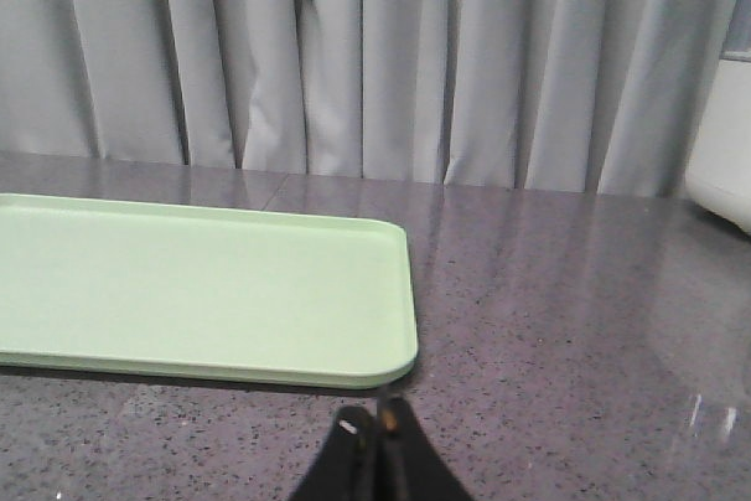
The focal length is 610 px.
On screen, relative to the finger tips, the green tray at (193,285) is higher.
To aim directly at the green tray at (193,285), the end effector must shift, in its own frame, down.
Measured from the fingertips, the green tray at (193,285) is 12 inches away.
